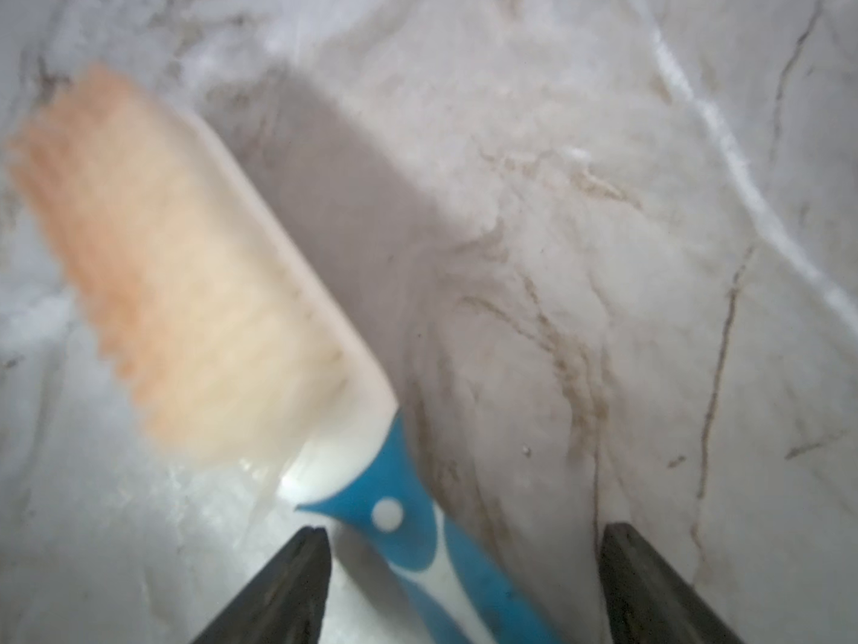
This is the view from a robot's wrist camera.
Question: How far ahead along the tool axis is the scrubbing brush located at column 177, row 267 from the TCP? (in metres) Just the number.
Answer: 0.011

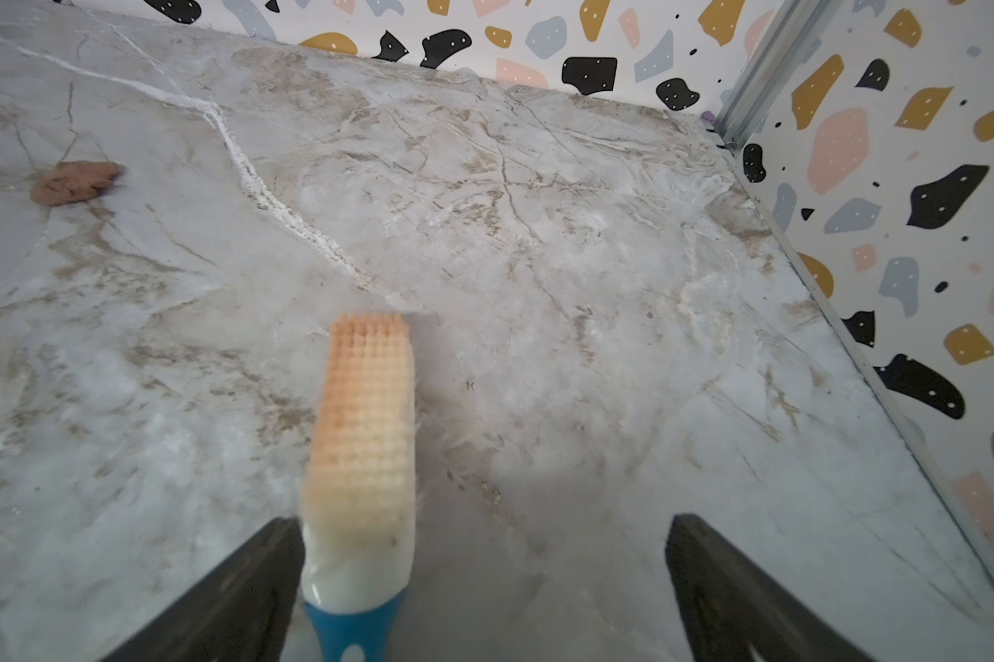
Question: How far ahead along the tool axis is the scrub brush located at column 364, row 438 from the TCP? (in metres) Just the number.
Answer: 0.033

